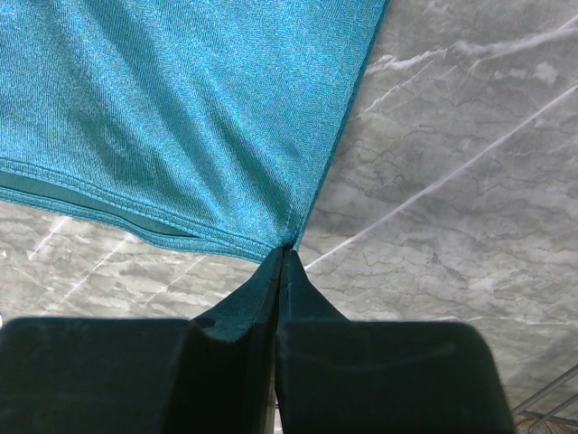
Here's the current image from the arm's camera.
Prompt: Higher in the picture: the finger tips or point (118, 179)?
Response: point (118, 179)

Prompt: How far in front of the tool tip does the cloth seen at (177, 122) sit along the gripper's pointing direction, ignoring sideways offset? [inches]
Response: 1.5 inches

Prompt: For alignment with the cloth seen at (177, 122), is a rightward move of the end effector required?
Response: no

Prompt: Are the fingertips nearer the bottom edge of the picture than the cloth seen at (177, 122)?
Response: yes

